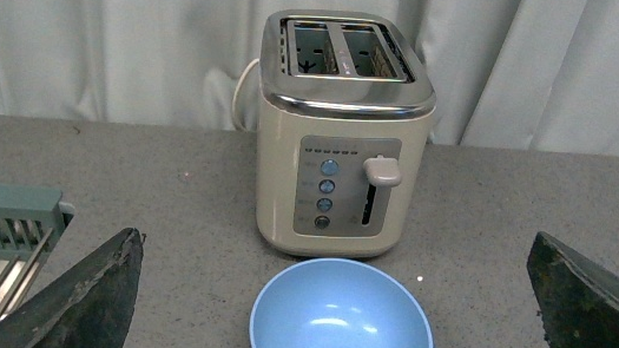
- How far does the arm still need to advance before the fingertips are even with the blue bowl at (342,342)?
[A] 0.61 metres [B] 0.19 metres [C] 1.09 metres [D] 0.34 metres
- B
- Could you work out how far sideways the hand must move to line up with the blue bowl at (342,342)?
[A] 0.04 metres right [B] 0.04 metres left
- A
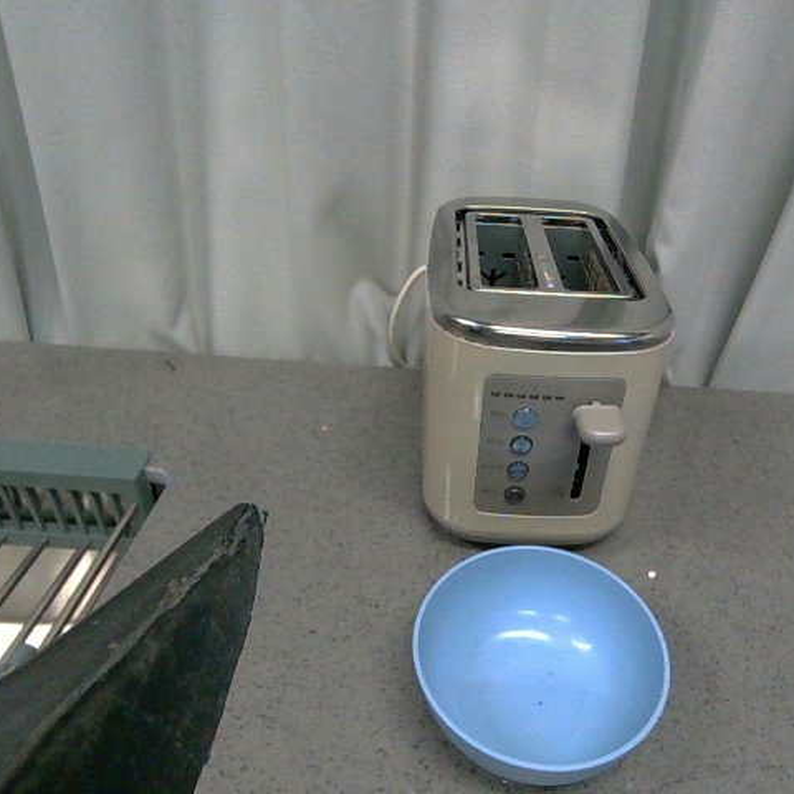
- How far does the arm still need to advance before the fingertips are even with the blue bowl at (543,664)?
[A] 0.38 metres [B] 0.19 metres [C] 0.09 metres [D] 0.78 metres
- B
- Could you work out how far sideways the hand must move to line up with the blue bowl at (543,664)?
[A] 0.04 metres left [B] 0.04 metres right
- B
